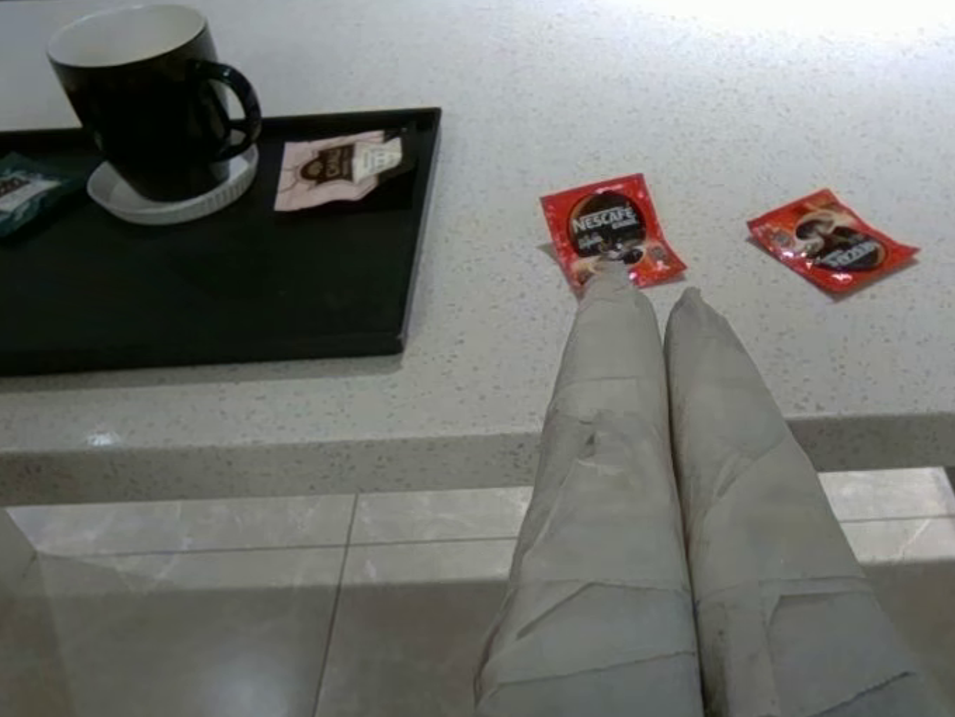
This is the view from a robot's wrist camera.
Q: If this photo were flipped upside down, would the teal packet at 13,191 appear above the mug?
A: Yes.
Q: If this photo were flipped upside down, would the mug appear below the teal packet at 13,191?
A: Yes.
